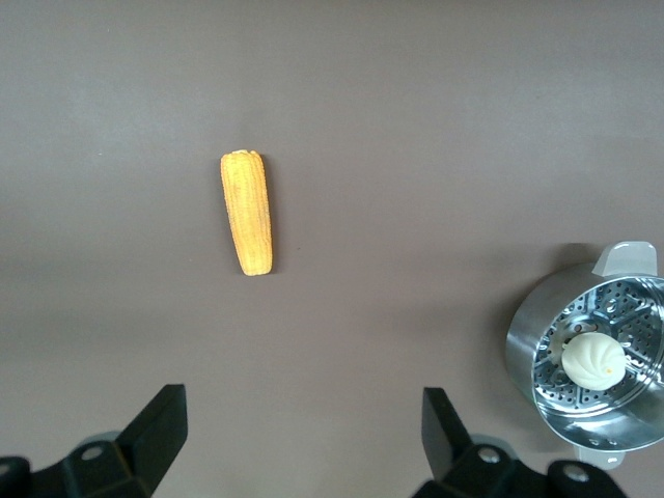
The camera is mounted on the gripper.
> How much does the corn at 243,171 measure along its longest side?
15.2 cm, roughly.
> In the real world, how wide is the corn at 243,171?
Around 4.7 cm across.
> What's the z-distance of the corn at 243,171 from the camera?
The camera is 47.4 cm from the corn at 243,171.
